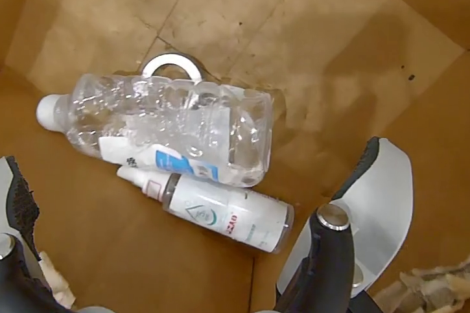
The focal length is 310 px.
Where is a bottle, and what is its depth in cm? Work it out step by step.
Location: (120, 113)
Opposite edges: (147, 168), (163, 77)
Apparent size = √((163 - 147)² + (168 - 77)²) = 92 px
Actual size ≈ 6.4 cm
Distance = focal length · actual size / apparent size = 310 · 6.4 / 92 = 21.6 cm
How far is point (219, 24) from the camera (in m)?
0.23
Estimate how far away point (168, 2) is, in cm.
23.3
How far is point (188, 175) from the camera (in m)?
0.23
